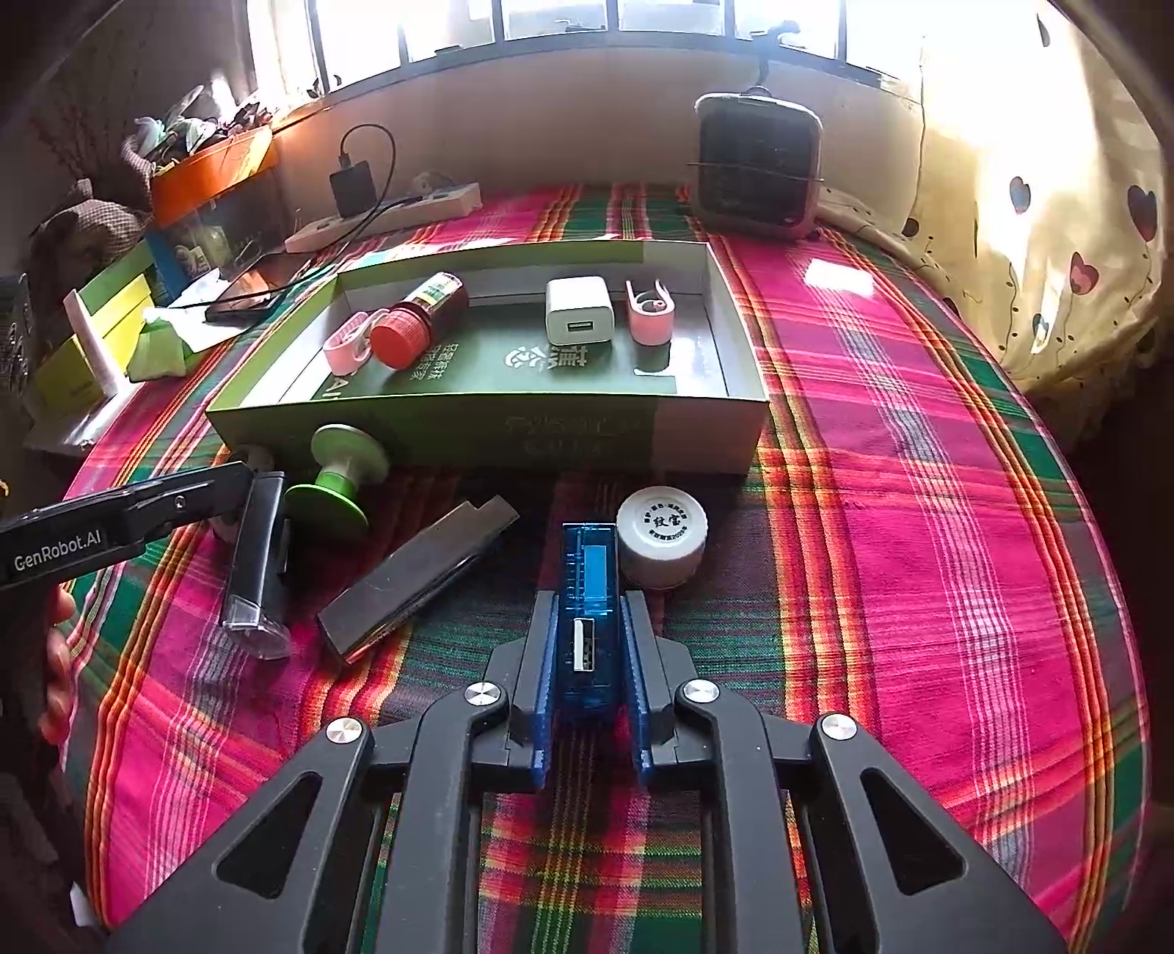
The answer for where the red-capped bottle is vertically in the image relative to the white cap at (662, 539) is up.
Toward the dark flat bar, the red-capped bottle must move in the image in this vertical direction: down.
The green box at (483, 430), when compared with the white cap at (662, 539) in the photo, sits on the left.
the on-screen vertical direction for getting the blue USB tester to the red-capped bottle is up
